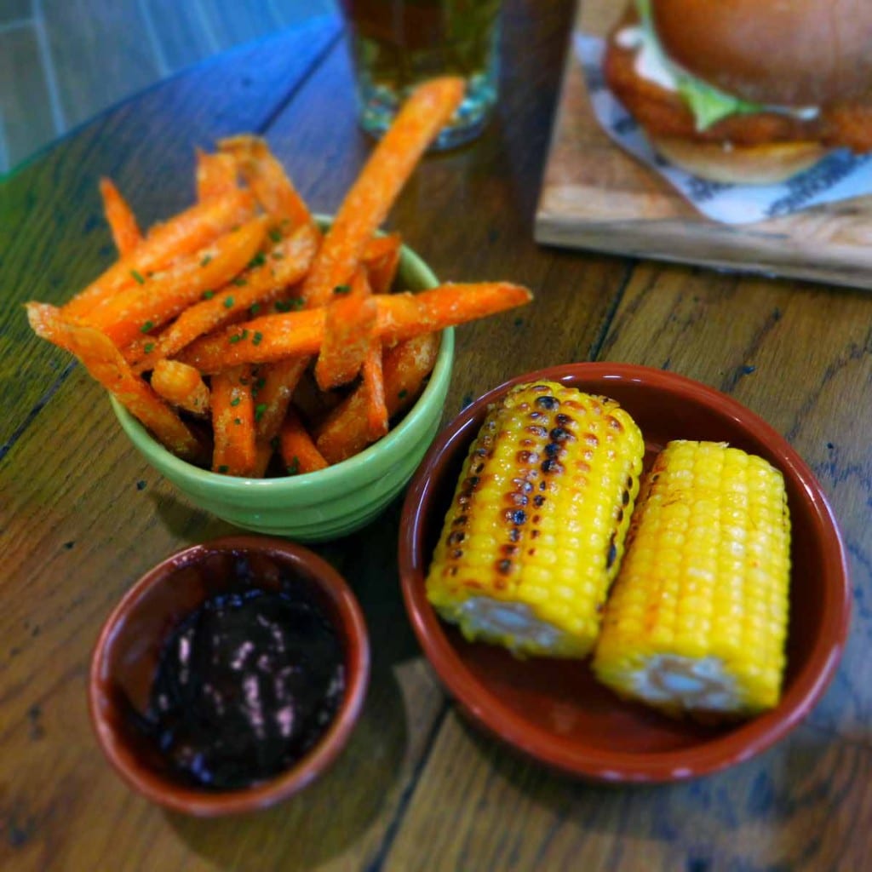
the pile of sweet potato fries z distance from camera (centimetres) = 39.8
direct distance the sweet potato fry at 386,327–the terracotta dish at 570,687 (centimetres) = 12.9
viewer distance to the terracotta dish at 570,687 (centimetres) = 37.7
